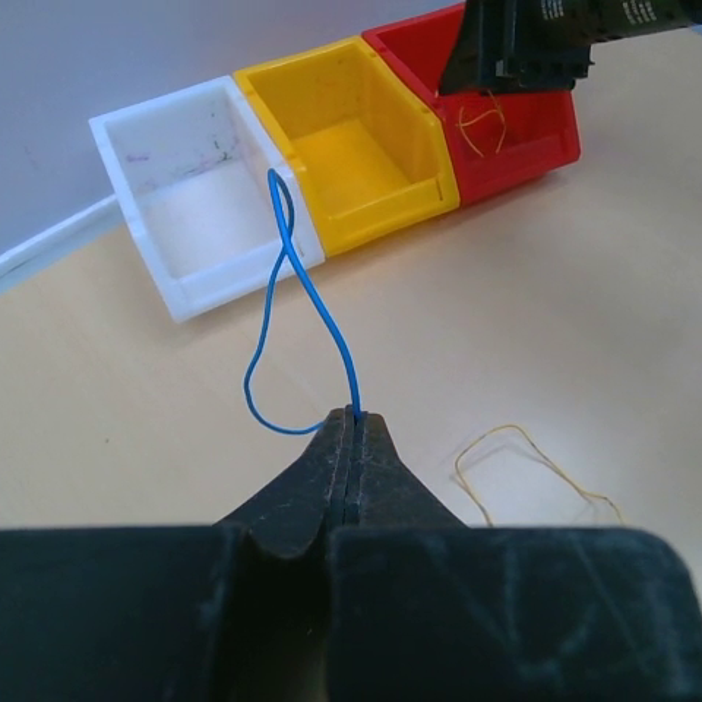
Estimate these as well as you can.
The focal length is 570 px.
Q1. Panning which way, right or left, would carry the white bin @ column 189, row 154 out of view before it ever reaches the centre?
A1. right

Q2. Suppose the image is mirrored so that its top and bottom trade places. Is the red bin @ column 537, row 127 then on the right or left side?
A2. right

